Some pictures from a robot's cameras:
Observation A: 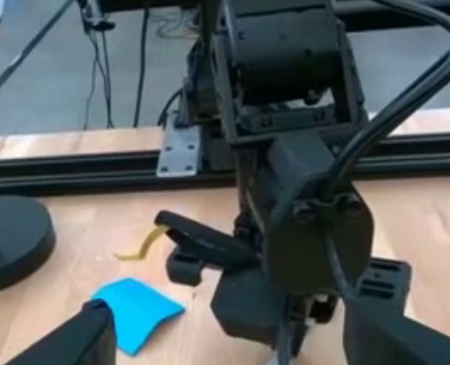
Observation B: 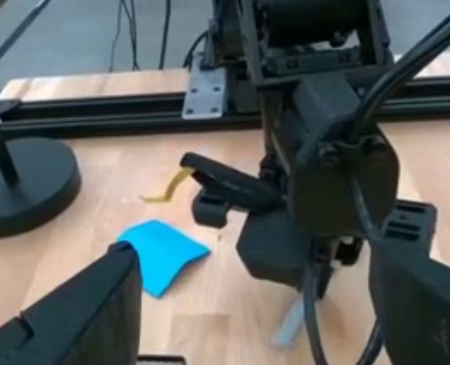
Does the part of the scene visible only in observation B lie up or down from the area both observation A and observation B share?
down

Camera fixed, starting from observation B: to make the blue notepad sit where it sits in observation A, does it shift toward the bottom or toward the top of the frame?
toward the bottom

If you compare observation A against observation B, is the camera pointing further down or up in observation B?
down

